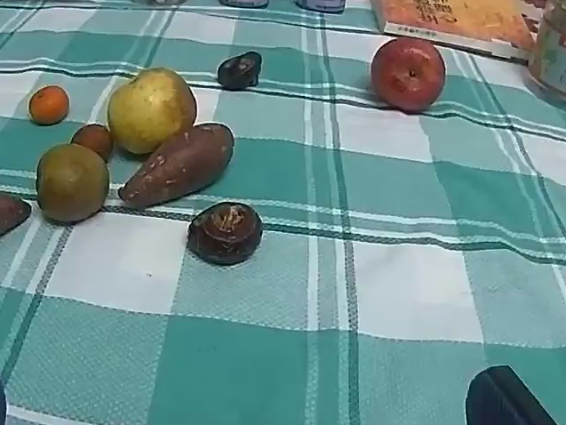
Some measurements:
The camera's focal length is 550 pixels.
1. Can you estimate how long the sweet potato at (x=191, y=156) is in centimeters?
9 centimetres
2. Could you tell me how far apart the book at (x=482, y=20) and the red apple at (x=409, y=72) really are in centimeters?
27 centimetres
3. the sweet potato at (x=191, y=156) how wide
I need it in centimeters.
4 centimetres
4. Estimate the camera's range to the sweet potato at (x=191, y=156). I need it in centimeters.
35 centimetres
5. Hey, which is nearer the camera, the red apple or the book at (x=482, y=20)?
the red apple
